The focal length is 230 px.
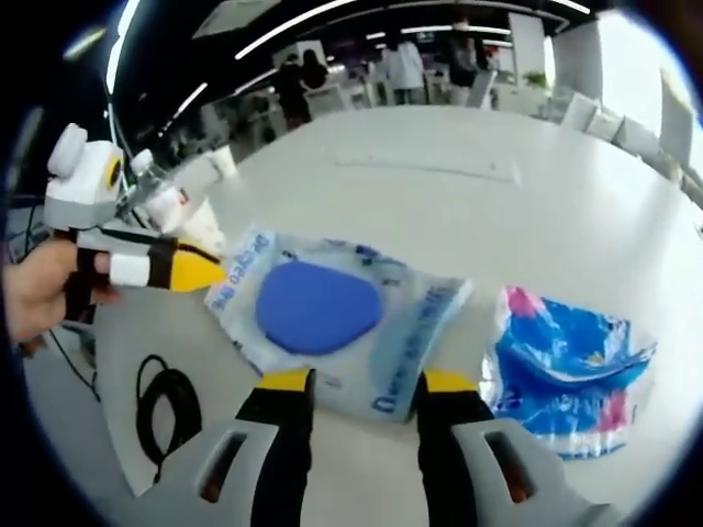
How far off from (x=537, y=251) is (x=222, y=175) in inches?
27.54

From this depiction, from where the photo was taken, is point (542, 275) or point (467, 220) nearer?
point (542, 275)

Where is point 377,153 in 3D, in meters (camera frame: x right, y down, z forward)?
(0.027, -0.207, 0.384)

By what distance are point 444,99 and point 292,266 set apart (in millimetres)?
3455

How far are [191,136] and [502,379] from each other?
5.031 m

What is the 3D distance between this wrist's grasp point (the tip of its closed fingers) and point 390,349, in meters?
0.011

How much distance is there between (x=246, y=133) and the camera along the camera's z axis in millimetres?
3473

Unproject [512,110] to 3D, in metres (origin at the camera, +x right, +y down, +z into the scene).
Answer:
(1.769, -1.863, 1.839)

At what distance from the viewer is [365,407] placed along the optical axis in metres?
0.107

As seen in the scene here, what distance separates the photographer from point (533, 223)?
0.194 meters

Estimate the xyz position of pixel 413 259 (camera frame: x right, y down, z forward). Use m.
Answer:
(0.043, -0.007, 0.195)

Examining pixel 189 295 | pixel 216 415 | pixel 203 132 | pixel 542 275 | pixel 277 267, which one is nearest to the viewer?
pixel 216 415

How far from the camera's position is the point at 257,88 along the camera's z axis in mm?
2952

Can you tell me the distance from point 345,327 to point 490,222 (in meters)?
0.174

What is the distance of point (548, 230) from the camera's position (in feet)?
0.599

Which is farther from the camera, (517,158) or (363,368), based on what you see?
(517,158)

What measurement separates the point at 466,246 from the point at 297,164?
1.294 ft

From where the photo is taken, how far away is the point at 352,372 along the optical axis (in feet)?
0.423

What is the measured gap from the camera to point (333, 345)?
5.67 inches

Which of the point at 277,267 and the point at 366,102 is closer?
the point at 277,267

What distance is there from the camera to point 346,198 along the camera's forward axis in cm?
28.8

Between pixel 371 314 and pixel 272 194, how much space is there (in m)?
0.297

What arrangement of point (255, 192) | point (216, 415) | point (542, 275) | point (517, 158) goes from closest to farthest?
point (216, 415), point (542, 275), point (517, 158), point (255, 192)

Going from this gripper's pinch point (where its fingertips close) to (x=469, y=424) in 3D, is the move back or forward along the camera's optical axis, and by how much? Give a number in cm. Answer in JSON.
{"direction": "back", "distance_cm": 6.8}

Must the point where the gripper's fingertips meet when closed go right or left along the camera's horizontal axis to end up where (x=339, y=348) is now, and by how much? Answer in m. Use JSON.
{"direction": "left", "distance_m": 0.026}

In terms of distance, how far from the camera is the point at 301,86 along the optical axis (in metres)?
2.187

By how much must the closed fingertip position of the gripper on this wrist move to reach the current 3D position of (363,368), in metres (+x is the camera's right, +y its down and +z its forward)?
(-0.011, 0.005, 0.003)
